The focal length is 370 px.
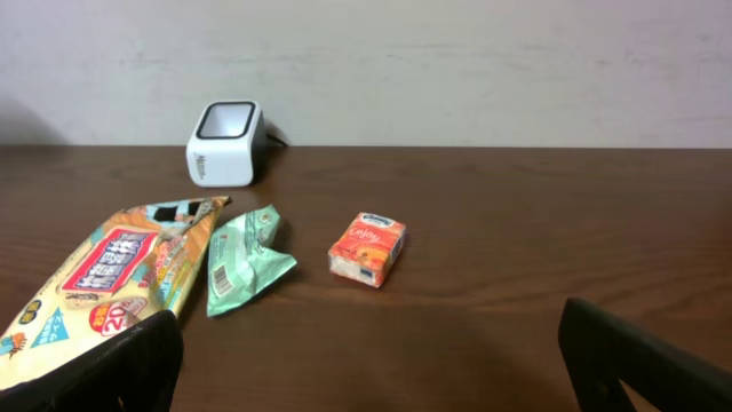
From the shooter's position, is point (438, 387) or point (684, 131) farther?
point (684, 131)

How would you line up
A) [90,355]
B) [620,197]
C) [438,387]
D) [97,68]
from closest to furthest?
[90,355] → [438,387] → [620,197] → [97,68]

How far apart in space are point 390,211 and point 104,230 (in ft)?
0.963

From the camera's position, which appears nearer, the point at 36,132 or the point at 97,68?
the point at 97,68

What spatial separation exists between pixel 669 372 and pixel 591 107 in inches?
23.37

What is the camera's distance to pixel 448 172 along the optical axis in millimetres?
524

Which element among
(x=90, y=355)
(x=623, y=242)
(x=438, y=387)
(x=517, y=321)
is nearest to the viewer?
(x=90, y=355)

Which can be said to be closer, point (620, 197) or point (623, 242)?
point (623, 242)

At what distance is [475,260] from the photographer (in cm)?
36.2

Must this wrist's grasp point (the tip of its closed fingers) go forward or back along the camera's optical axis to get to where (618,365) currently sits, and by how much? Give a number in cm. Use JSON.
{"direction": "back", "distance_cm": 2.1}

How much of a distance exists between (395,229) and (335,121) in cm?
29.6

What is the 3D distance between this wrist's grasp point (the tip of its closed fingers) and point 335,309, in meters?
0.227

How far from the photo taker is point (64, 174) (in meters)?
0.560

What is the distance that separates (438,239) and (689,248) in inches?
9.72

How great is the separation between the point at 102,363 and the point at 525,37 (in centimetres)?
57.9

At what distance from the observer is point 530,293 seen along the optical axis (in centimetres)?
32.2

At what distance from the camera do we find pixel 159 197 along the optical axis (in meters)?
0.491

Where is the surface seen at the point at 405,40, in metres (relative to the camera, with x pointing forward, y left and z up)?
(0.524, -0.061, 0.232)

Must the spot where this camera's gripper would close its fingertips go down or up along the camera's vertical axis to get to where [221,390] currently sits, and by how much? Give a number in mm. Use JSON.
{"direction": "down", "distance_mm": 94}

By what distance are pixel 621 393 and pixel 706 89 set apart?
0.651 m

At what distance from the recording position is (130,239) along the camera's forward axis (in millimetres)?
341

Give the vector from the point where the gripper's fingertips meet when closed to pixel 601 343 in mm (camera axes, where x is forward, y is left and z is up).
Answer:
(-17, -51, 5)

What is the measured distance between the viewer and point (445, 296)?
323mm

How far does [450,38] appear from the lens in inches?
20.34

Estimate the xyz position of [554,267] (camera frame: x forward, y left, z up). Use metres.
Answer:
(0.350, -0.181, -0.059)

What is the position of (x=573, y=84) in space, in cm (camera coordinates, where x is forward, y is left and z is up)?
(53.4, -30.6, 17.4)

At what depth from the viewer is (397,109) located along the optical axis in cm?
57.7
